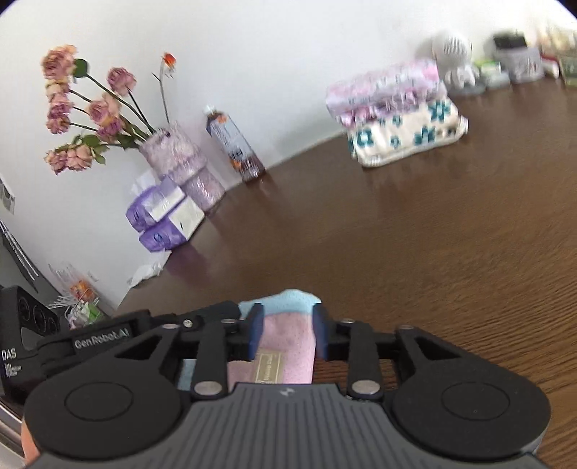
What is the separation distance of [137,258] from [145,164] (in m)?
0.533

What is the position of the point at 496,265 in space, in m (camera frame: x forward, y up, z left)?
(0.147, -0.015, -0.145)

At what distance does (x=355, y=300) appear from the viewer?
0.204 m

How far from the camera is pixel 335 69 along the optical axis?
478 mm

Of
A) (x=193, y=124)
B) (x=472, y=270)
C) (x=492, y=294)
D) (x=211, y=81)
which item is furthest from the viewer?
(x=193, y=124)

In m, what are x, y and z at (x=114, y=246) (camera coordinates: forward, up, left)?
(1.077, -0.009, 0.817)

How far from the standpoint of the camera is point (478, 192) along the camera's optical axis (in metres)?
0.204

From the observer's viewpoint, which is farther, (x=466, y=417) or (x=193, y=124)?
(x=193, y=124)

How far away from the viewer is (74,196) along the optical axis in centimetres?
92.2

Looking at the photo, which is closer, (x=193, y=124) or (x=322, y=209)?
(x=322, y=209)

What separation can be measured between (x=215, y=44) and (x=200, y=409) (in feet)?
2.191

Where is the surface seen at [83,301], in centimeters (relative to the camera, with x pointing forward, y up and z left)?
(137.2, -37.6, 134.9)

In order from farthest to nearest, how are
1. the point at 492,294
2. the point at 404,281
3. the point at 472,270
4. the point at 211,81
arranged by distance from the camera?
1. the point at 211,81
2. the point at 404,281
3. the point at 472,270
4. the point at 492,294

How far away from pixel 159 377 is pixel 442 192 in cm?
27.3

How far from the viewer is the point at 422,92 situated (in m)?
0.281

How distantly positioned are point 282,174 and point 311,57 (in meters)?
0.269

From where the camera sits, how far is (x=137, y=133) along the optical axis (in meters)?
0.538

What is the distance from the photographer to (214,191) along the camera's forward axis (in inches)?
26.35

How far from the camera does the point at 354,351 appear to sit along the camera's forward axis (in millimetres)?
74

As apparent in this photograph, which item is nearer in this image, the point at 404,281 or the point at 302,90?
the point at 404,281

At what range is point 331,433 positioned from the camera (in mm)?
41

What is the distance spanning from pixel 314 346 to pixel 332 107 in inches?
11.67

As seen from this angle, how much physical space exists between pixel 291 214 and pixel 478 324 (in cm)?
29.0
